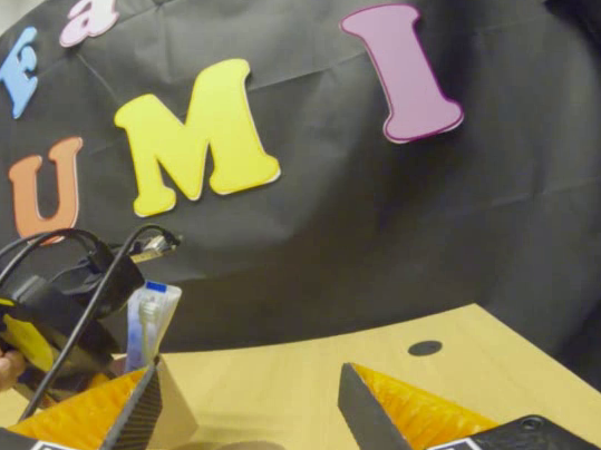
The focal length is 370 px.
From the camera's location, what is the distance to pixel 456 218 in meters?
0.560

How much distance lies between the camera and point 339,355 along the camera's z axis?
1.719 feet

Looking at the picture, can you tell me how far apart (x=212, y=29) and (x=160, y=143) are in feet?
1.087

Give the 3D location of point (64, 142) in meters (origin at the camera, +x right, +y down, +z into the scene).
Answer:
(-0.639, -0.257, 0.795)

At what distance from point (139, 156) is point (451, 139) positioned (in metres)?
0.636

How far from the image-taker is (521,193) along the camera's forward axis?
51.9cm

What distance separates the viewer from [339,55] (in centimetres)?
59.7

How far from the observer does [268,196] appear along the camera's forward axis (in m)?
0.640

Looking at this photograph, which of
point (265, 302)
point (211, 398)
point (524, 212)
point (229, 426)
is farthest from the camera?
point (265, 302)

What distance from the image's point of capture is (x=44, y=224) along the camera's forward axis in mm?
796

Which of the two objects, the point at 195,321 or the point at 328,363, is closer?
the point at 328,363

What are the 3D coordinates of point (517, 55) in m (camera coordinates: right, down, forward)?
(0.411, -0.337, 0.489)

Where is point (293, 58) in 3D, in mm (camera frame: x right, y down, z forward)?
(-4, -370, 633)

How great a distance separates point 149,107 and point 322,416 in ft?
2.507

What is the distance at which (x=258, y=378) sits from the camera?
1.629 ft

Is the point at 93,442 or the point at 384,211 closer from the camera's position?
the point at 93,442

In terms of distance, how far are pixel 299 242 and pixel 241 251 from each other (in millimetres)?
109

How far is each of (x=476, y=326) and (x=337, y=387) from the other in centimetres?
23.8

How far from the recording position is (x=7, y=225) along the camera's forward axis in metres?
0.840

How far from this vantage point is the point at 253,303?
2.128ft

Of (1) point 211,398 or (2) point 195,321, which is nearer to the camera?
(1) point 211,398

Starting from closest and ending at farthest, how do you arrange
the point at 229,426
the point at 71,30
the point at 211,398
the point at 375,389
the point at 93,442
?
the point at 93,442 → the point at 375,389 → the point at 229,426 → the point at 211,398 → the point at 71,30

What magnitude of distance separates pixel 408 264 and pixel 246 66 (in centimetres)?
53.8
